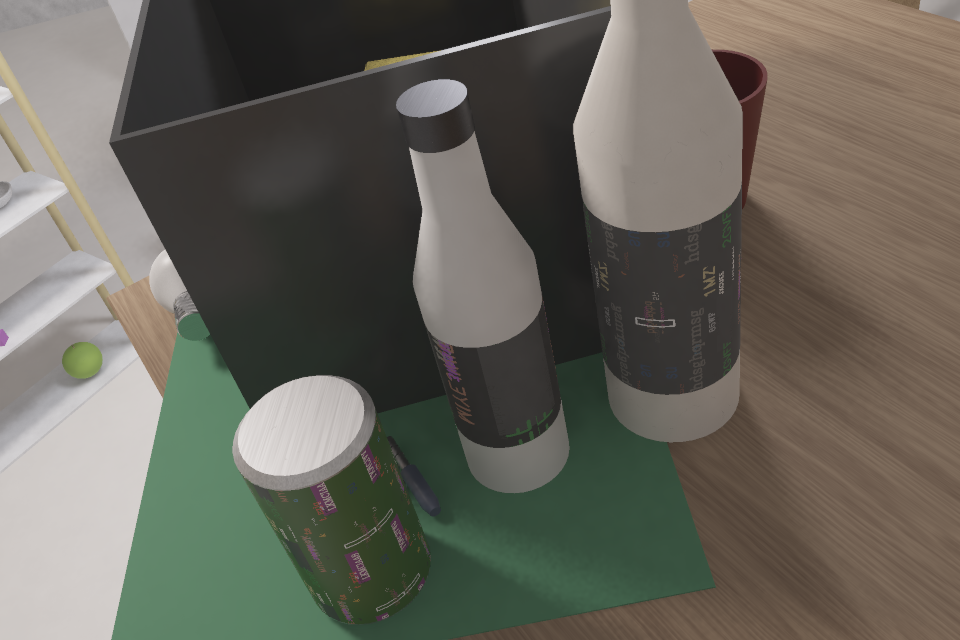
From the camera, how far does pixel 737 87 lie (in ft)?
2.077

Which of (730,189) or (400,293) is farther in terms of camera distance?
(400,293)

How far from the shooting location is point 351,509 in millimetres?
403

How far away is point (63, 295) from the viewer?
1935mm

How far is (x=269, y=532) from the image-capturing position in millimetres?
519

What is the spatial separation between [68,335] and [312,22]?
1674mm

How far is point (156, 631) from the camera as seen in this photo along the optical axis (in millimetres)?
484

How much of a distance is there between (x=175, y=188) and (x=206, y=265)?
1.90 inches

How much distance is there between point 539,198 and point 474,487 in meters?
0.166

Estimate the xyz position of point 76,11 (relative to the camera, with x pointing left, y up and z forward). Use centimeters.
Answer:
(170.2, 130.1, 384.1)

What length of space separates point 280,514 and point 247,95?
0.519 m

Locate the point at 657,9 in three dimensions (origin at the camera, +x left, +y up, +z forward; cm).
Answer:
(-7.1, 12.5, 36.6)

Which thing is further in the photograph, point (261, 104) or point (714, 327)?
point (714, 327)

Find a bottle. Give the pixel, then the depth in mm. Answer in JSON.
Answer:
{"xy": [481, 301], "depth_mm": 414}

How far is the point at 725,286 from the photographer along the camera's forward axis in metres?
0.448

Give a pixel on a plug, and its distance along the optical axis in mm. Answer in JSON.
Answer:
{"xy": [415, 481], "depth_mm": 513}

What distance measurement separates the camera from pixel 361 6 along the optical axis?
78.4 cm

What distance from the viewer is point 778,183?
66.9 centimetres

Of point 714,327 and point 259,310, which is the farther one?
point 259,310
